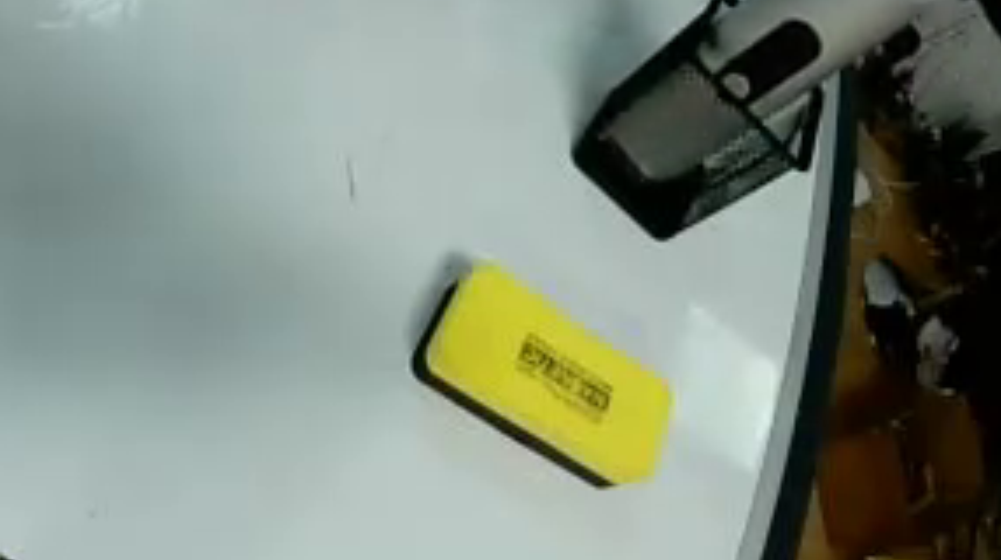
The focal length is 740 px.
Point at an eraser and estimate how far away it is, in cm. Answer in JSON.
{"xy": [544, 376], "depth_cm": 28.8}
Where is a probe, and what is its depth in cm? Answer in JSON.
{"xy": [834, 19], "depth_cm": 25.9}
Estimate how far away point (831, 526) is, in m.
1.409
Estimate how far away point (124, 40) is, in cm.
28.9
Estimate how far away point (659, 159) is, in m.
0.346
